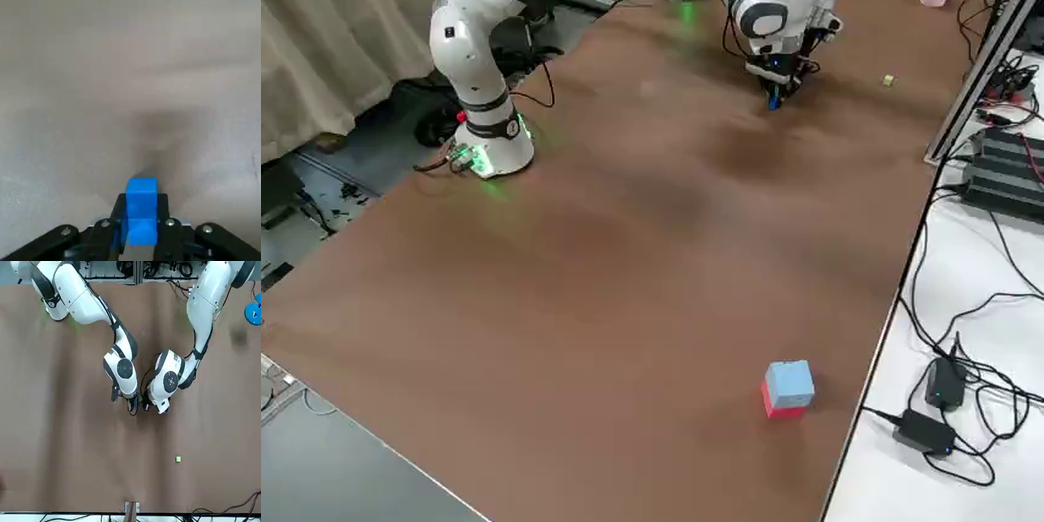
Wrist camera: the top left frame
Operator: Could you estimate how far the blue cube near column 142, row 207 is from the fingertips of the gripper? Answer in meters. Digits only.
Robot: 0.022
